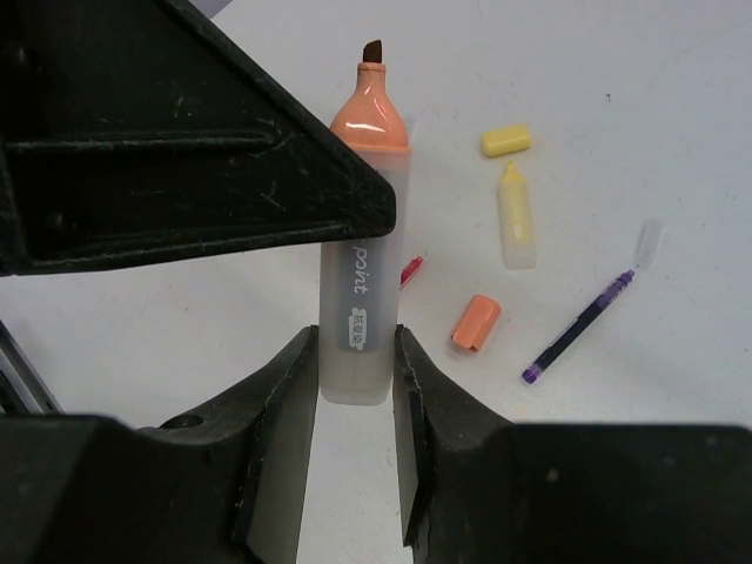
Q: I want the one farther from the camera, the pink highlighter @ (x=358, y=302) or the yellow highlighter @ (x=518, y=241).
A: the yellow highlighter
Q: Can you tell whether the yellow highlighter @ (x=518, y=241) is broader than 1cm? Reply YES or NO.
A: YES
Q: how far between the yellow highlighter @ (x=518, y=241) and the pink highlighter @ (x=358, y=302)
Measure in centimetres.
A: 26.4cm
